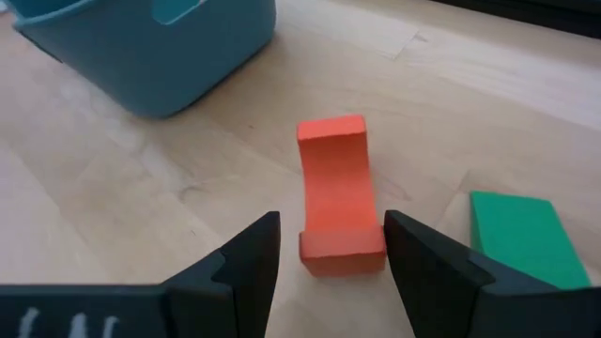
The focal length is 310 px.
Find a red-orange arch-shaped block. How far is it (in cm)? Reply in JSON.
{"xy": [335, 192], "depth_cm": 12.7}
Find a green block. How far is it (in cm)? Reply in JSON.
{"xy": [521, 234], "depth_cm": 10.9}
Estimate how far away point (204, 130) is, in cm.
18.0
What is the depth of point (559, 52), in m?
0.160
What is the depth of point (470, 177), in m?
0.134
